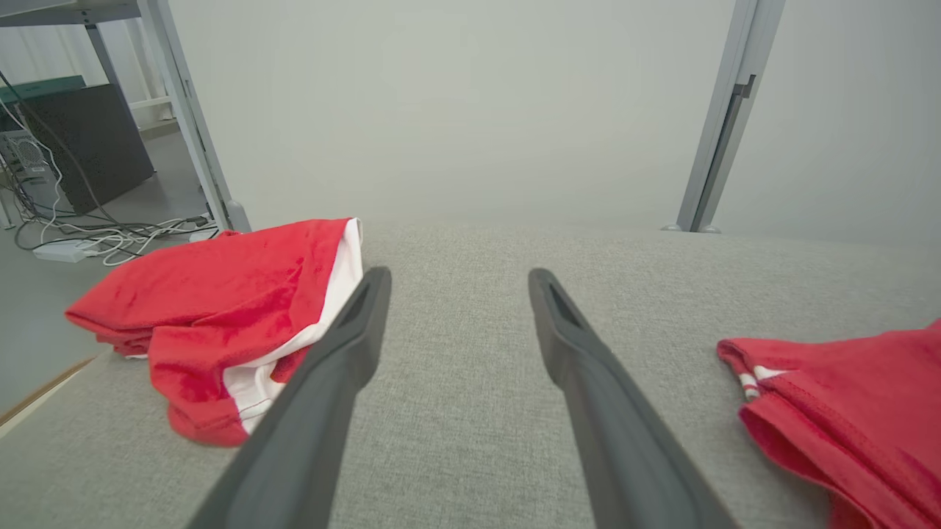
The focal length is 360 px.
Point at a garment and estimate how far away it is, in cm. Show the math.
Location: (217, 307)
Edge pixels: (151, 379), (317, 220)
Span in the image = √((317 − 151)² + (379 − 220)²) = 230 px
Actual span ≈ 16.1 cm
Distance = focal length × actual span / span in the image = 360 × 16.1 / 230 = 25.2 cm
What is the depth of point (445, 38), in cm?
58.2
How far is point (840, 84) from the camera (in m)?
0.511
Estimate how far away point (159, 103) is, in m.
2.550
